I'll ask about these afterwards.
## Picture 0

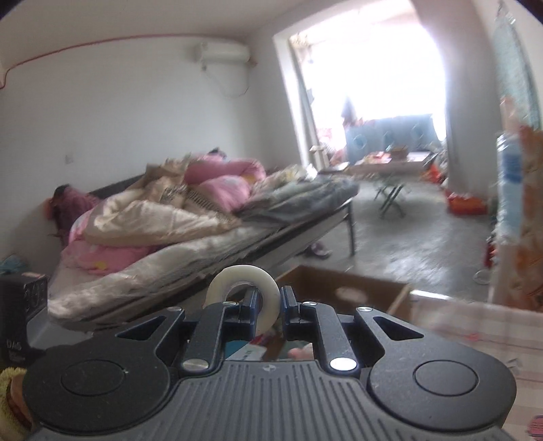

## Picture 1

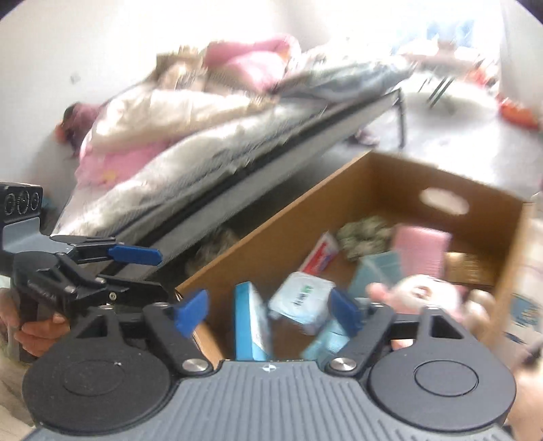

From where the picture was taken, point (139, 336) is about 74 mm away.
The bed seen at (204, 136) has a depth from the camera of 627 mm.
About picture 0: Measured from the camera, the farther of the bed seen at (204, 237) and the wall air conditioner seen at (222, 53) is the wall air conditioner.
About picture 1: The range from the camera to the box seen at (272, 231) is 331 mm.
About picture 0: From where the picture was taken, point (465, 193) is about 1895 mm away.
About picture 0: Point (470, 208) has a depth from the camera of 1705 mm.
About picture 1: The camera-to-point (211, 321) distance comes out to 322 mm.
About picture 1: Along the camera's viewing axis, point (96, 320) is 69 mm out.
